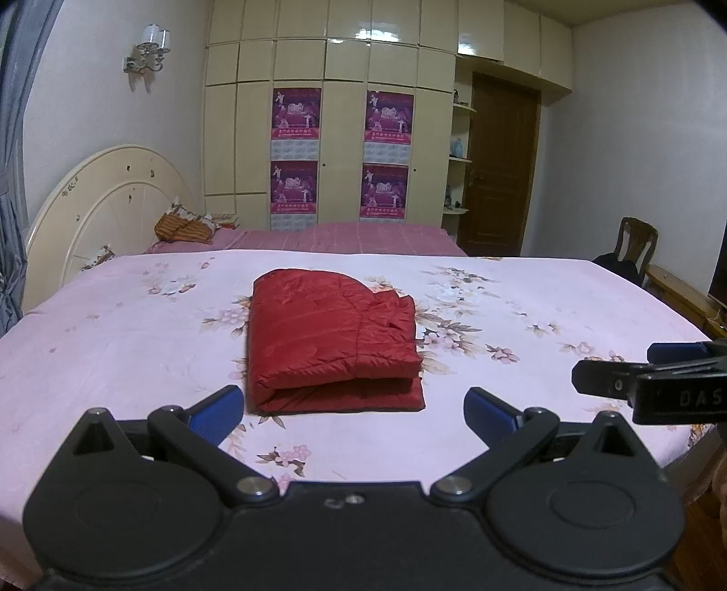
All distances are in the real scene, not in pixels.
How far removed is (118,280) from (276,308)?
1.711 feet

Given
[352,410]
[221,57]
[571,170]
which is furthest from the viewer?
[571,170]

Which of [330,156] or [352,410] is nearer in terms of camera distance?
[352,410]

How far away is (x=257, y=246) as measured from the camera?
6.355 ft

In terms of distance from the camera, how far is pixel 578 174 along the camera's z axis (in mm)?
2495

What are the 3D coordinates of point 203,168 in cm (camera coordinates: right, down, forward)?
(-125.4, -116.4, 241.0)

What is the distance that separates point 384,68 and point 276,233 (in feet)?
5.284

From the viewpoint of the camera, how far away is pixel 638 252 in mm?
1862

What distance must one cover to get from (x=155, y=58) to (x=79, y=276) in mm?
1355

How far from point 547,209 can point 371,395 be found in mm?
3572

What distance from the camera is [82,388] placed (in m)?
0.347

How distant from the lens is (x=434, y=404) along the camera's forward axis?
0.397 meters

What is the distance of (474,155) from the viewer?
2993mm

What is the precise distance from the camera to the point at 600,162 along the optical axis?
7.097ft

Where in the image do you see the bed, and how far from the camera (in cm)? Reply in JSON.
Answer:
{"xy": [113, 345], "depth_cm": 44.8}

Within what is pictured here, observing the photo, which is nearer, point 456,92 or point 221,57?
point 221,57

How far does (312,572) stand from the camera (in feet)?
0.144

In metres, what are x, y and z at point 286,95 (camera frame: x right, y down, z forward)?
(-0.544, -1.693, 2.244)
